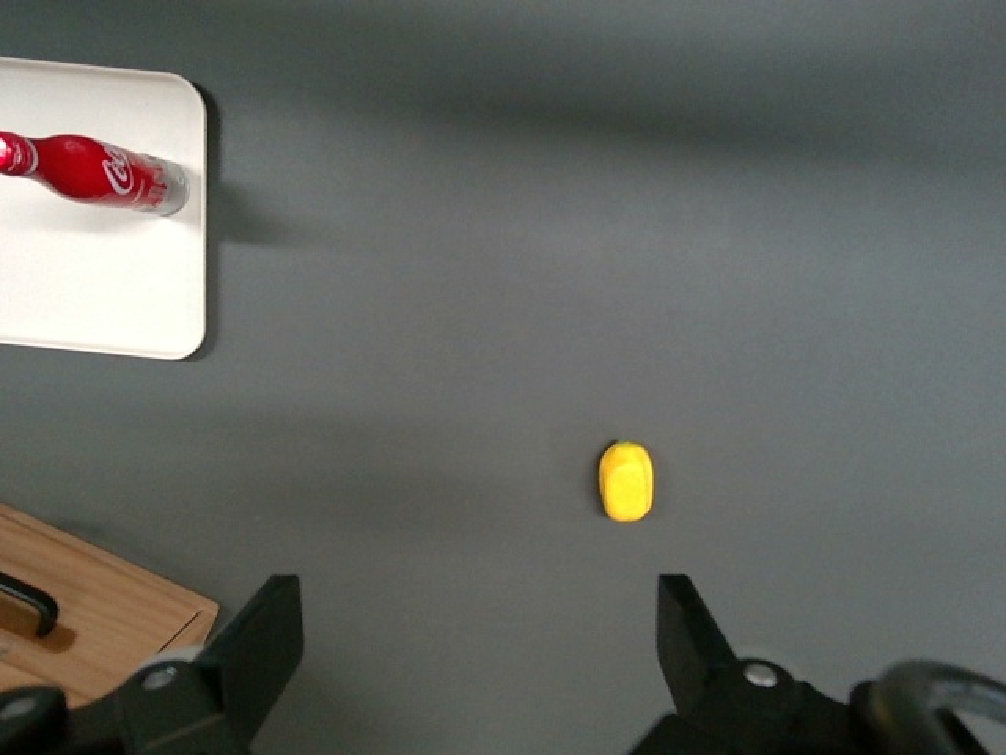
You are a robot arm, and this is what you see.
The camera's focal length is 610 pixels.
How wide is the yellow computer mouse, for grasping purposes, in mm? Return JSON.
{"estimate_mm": 51}
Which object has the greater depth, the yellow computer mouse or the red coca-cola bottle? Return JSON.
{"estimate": "yellow computer mouse"}
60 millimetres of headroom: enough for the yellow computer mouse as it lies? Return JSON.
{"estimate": true}
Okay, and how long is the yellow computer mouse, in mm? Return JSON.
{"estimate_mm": 76}
